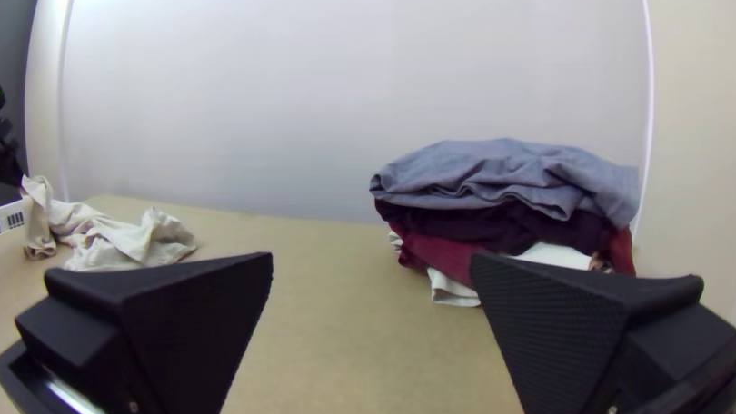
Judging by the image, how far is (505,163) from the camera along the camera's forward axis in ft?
0.979

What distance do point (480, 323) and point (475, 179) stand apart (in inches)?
5.91

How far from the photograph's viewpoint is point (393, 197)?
1.163 feet

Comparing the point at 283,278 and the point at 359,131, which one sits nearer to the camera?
the point at 283,278

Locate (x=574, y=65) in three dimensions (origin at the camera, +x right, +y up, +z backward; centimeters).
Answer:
(42.8, 28.4, -49.2)

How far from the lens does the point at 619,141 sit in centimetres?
51.7

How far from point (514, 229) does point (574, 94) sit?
0.443 metres

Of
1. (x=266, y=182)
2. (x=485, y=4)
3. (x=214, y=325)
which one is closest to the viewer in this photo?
(x=214, y=325)

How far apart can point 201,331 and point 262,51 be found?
658 millimetres

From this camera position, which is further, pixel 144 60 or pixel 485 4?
pixel 144 60

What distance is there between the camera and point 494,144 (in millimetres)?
348

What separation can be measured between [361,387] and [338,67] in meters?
0.549

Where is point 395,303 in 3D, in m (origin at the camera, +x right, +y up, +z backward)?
(0.031, -0.110, -0.340)

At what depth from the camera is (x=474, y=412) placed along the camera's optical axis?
188 mm

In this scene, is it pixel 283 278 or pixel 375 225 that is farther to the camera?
pixel 375 225

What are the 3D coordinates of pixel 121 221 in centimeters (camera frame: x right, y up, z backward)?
(-54.3, -4.4, -52.9)

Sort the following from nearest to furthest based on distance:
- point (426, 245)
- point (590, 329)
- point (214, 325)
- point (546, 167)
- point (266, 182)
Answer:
1. point (590, 329)
2. point (214, 325)
3. point (546, 167)
4. point (426, 245)
5. point (266, 182)

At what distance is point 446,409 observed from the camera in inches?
7.70

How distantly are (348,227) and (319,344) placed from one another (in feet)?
1.013

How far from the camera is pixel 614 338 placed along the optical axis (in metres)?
0.040

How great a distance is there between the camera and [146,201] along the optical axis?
2.204ft

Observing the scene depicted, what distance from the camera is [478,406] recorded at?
0.194 meters

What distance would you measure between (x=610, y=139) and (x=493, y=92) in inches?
11.79
